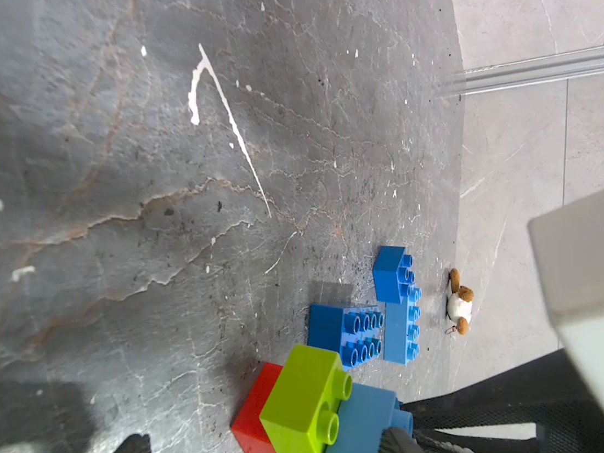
<question>Any idea how far the lime-green brick near 300,422 is from the spot at 41,96? Give it in centimetres.</question>
<answer>11.4 centimetres</answer>
<question>From the camera's viewpoint, is the spot at 322,71 closer in than the light-blue brick near 358,447?</question>
<answer>No.</answer>
<question>Order the lime-green brick near 300,422 and the spot at 32,305 by distance to the camera: which is closest?</question>
<answer>The spot at 32,305 is closest.</answer>
<question>How far do you reckon the light-blue brick near 358,447 is from the spot at 408,40? Give it in centimetres.</question>
<answer>Around 35.2 centimetres, point to point.</answer>
